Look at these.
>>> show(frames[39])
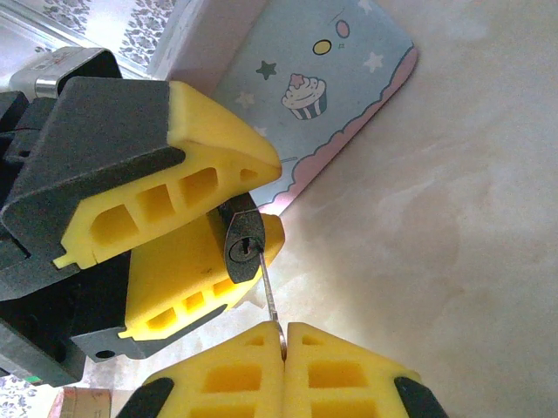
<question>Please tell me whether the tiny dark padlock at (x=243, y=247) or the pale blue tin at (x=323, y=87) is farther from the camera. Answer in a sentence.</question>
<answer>The pale blue tin is further.</answer>
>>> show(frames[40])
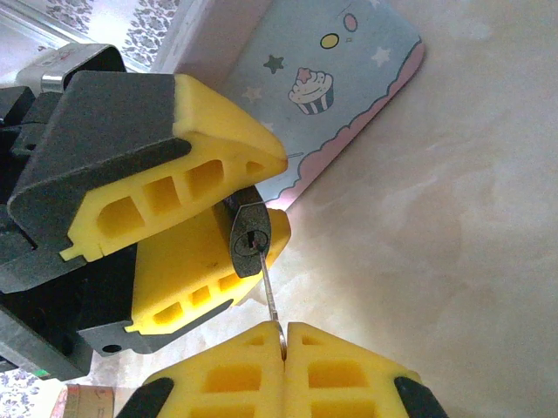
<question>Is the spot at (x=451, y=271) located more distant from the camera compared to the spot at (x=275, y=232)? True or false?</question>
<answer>false</answer>
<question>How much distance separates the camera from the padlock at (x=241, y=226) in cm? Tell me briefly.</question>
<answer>9.9 centimeters, roughly.</answer>
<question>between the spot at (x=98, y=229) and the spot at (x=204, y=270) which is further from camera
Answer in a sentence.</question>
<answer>The spot at (x=204, y=270), it's more distant.</answer>
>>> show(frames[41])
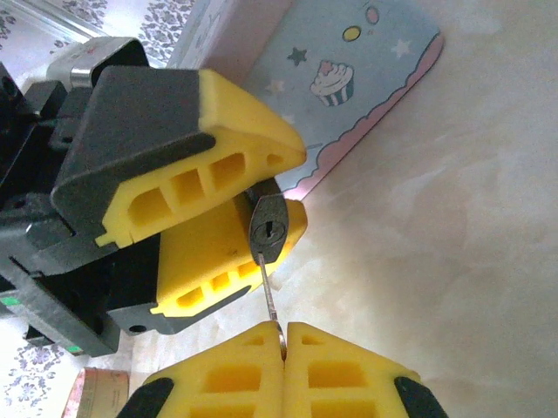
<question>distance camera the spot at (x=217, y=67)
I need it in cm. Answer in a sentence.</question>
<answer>It's about 11.7 centimeters away.</answer>
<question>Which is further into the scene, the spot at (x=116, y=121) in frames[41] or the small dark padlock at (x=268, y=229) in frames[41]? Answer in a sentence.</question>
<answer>The small dark padlock at (x=268, y=229) in frames[41] is further.</answer>
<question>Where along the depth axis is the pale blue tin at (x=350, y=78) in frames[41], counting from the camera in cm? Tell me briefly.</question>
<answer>12.9 centimeters from the camera.</answer>
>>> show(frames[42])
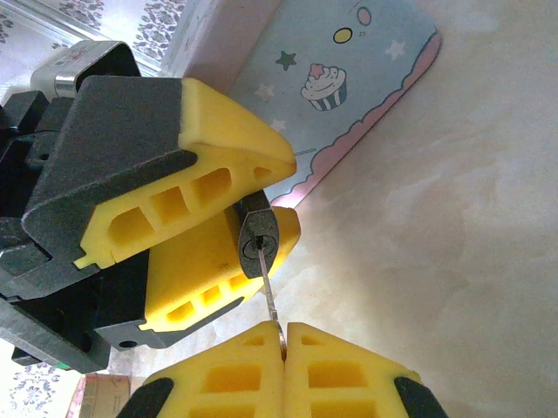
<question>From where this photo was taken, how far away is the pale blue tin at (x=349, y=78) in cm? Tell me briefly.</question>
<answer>Somewhere near 12.3 centimeters.</answer>
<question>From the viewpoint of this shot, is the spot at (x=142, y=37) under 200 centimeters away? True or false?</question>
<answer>true</answer>
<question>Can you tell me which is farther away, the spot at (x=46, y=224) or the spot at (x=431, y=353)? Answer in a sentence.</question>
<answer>The spot at (x=431, y=353) lies farther out.</answer>
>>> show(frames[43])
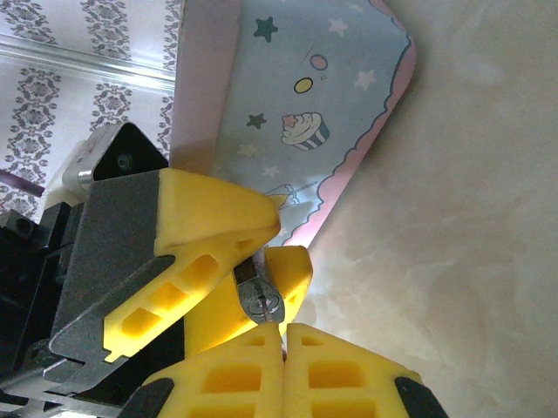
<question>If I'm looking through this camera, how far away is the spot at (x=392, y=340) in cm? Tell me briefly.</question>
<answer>11.7 centimeters from the camera.</answer>
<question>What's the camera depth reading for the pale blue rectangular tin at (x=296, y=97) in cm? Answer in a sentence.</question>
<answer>Its depth is about 11.3 centimeters.</answer>
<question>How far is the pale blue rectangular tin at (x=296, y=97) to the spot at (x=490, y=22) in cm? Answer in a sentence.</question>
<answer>That's roughly 5.8 centimeters.</answer>
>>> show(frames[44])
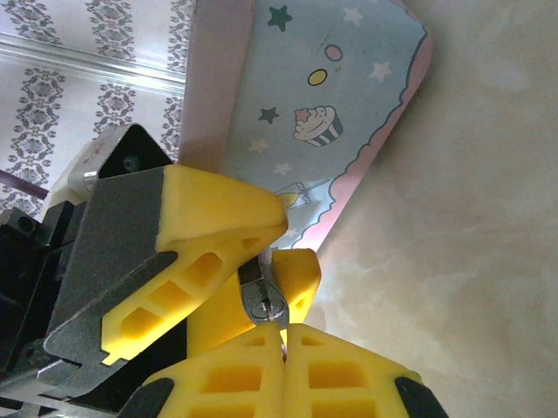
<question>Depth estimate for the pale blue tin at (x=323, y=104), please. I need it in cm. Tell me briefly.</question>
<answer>11.0 centimeters.</answer>
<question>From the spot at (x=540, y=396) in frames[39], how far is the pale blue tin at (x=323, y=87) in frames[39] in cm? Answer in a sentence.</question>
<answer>It's about 10.9 centimeters.</answer>
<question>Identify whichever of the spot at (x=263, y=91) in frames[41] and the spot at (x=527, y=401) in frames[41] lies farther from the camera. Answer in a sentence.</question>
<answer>I think the spot at (x=263, y=91) in frames[41].</answer>
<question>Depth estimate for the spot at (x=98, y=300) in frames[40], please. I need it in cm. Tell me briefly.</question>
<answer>Looks like 10.5 centimeters.</answer>
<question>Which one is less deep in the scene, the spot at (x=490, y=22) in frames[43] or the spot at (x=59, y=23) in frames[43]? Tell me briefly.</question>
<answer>The spot at (x=490, y=22) in frames[43].</answer>
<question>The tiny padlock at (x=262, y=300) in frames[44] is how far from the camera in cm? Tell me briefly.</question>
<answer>10.2 centimeters.</answer>
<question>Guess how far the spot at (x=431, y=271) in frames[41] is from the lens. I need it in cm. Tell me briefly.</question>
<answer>10.4 centimeters from the camera.</answer>
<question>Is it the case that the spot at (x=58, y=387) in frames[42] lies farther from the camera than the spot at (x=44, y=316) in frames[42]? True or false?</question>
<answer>true</answer>
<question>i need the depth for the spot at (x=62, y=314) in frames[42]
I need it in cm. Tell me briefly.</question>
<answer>About 9.9 centimeters.</answer>
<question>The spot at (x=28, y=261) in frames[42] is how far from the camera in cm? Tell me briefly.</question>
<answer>About 7.5 centimeters.</answer>
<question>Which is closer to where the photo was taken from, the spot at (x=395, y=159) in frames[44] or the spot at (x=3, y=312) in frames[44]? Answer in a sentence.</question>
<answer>That would be the spot at (x=3, y=312) in frames[44].</answer>
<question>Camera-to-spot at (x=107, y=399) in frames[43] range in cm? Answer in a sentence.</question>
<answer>It's 11.3 centimeters away.</answer>
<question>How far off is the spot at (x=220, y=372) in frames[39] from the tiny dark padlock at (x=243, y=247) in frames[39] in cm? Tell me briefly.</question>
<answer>roughly 4.0 centimeters</answer>
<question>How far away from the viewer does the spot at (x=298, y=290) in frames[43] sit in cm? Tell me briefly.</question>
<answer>Close to 12.8 centimeters.</answer>
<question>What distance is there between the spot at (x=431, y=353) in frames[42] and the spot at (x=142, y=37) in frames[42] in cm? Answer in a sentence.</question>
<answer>My estimate is 76.2 centimeters.</answer>
